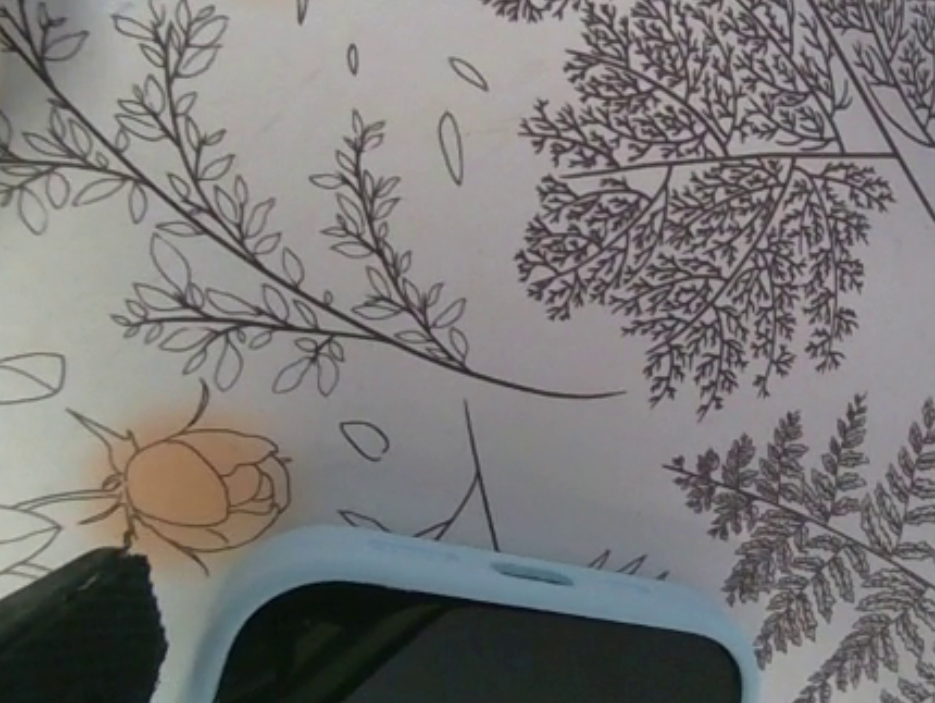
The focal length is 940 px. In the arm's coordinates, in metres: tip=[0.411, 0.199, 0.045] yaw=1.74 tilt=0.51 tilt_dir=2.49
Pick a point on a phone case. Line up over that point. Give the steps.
Phone case: pixel (318, 553)
Where the gripper would land: (513, 488)
Offset right in the image ≈ -0.027 m
Offset up in the image ≈ -0.003 m
Image right, in the arm's axes = (cos(yaw), sin(yaw)) = (cos(1.74), sin(1.74)) = (-0.168, 0.986)
Image up, in the arm's axes = (-sin(yaw), cos(yaw)) = (-0.986, -0.168)
Move = offset right * image right + offset up * image up = -0.027 * (-0.168, 0.986) + (-0.003) * (-0.986, -0.168) = (0.007, -0.026) m
Target = tip + move = (0.411, 0.199) + (0.007, -0.026) = (0.418, 0.173) m
Distance to move = sqrt(0.007^2 + (-0.026)^2) = 0.027 m
Lined up to begin with (within 0.02 m)? 0.027 >= 0.02, so no
